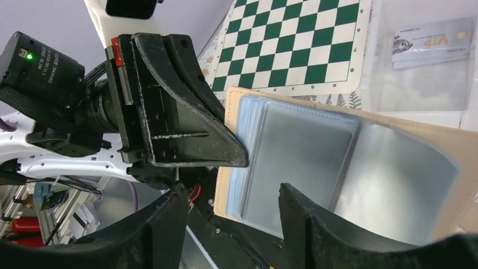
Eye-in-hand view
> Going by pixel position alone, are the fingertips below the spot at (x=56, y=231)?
No.
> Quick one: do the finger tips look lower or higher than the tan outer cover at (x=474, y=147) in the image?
The finger tips are lower in the image.
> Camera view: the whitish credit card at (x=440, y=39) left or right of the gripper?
Right.
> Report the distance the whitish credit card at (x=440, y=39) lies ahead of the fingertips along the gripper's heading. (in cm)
27.8 cm or so.
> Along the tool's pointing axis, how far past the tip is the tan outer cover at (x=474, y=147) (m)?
I'd say 0.015 m.
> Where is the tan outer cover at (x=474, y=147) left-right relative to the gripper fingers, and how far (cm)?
13.0 cm right.
